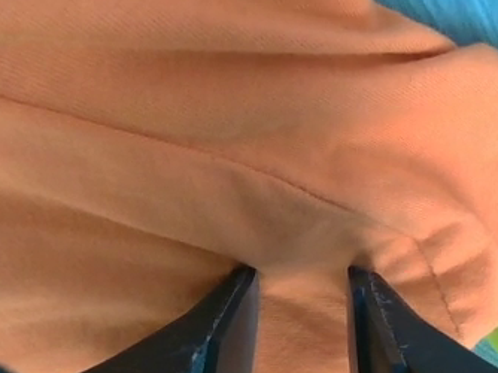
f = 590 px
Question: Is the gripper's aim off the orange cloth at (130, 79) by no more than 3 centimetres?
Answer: nope

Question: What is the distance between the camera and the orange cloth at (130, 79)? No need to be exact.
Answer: 11 centimetres

